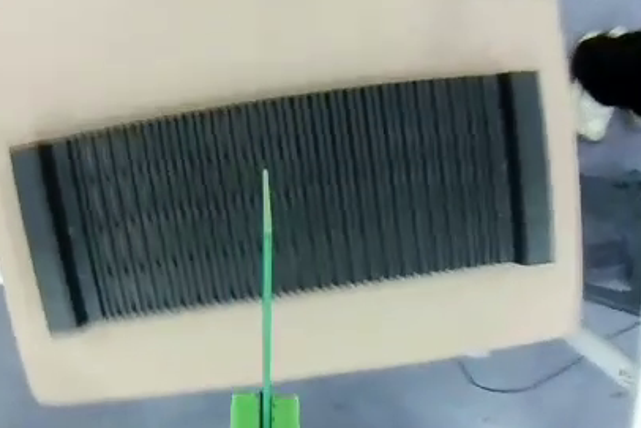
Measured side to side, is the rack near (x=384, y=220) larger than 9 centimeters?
Yes
